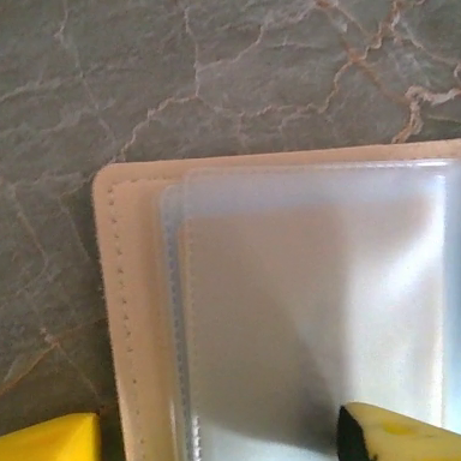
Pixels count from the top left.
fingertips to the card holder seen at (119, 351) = 2.6 centimeters.
